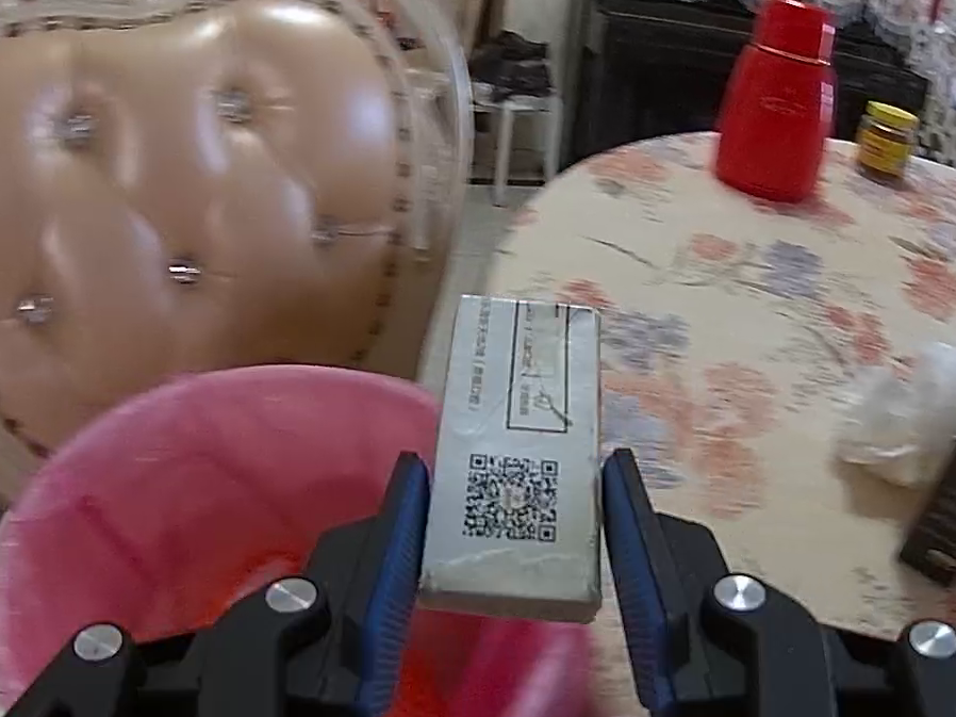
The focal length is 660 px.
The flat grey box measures 3.1 cm across.
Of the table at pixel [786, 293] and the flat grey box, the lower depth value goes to the flat grey box.
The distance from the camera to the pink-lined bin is 30.1 cm.
